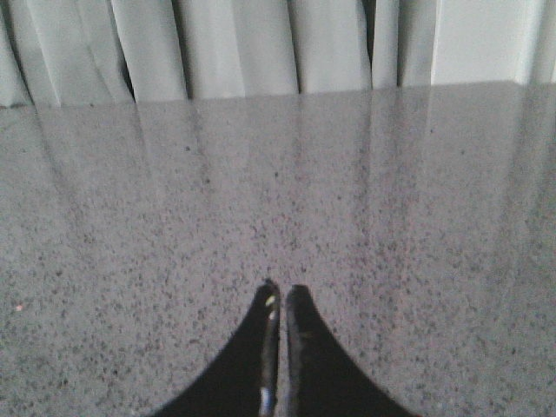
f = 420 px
Prompt: between the surface at x=306, y=282 and the surface at x=17, y=398 which is further from camera
a: the surface at x=306, y=282
b: the surface at x=17, y=398
Response: a

Prompt: Depth reading at the surface at x=474, y=62?
a: 20.6 cm
b: 59.3 cm
c: 35.0 cm
d: 12.2 cm
Response: b

Prompt: Report the depth value at the surface at x=155, y=367.
a: 19.4 cm
b: 8.9 cm
Response: a

Prompt: i need the depth for the surface at x=344, y=12
a: 57.4 cm
b: 105.9 cm
c: 195.3 cm
Response: a

Prompt: what depth is the surface at x=519, y=166 at
a: 18.6 cm
b: 35.2 cm
c: 9.8 cm
Response: b

Prompt: What is the Euclidean distance between the surface at x=155, y=367 and the surface at x=519, y=166?
a: 16.3 cm
b: 8.4 cm
c: 60.9 cm
d: 31.5 cm
Response: d

Prompt: Compute the depth of the surface at x=172, y=79 in camera coordinates.
a: 62.3 cm
b: 34.3 cm
Response: a

